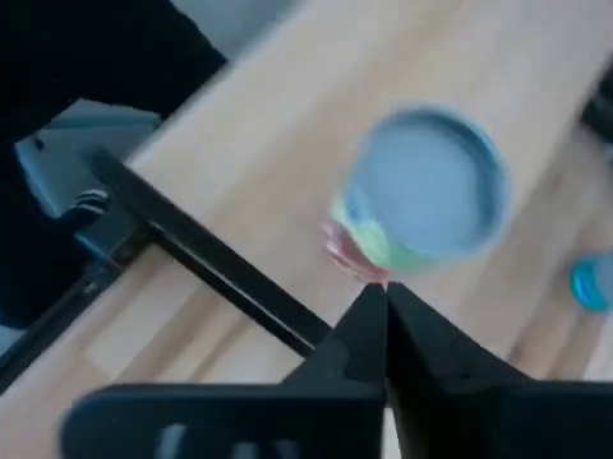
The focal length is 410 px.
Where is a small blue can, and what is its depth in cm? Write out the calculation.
Position in the image: (608, 273)
Opposite edges: (605, 252), (612, 308)
Apparent size = sqrt((612 - 605)**2 + (308 - 252)**2) = 56 px
True size ~ 5.3 cm
Depth = focal length * true size / apparent size = 410 * 5.3 / 56 = 38.8 cm
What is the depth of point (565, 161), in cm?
45.0
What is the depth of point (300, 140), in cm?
23.3
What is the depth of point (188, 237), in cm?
18.2
